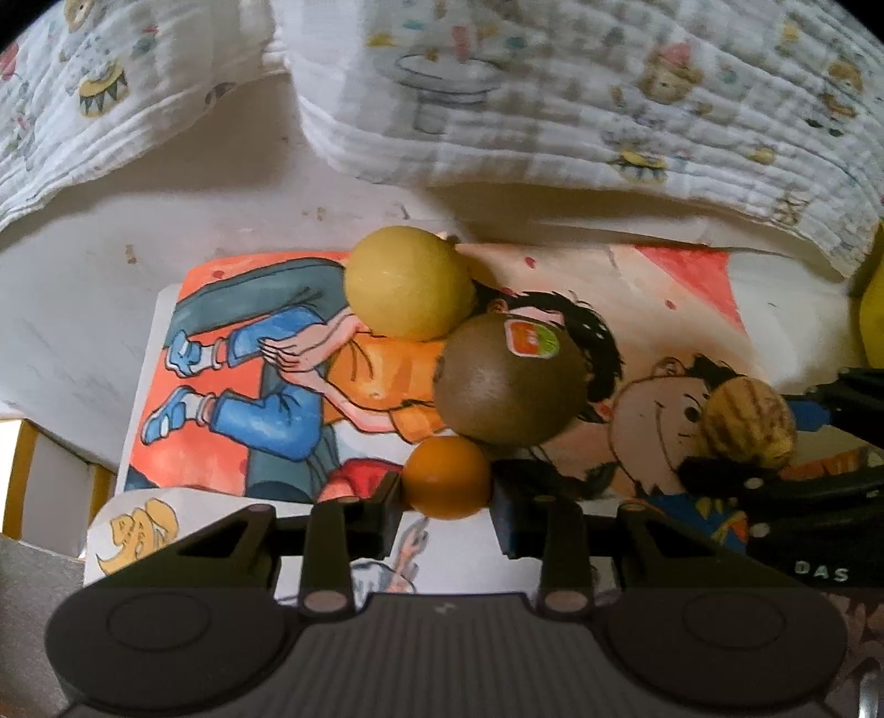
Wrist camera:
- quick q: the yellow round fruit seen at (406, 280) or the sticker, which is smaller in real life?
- the sticker
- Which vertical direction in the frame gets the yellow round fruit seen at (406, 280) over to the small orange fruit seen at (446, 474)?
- down
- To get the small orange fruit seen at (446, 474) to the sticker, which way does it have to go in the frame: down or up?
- up
